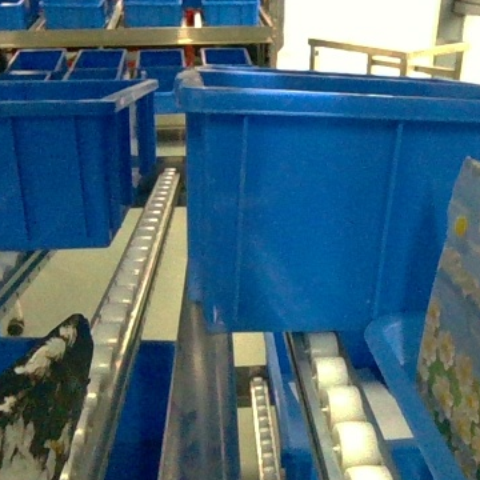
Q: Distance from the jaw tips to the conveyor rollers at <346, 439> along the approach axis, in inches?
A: Around 5.1 inches
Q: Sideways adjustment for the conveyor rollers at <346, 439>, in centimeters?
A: Right by 3.5 centimeters
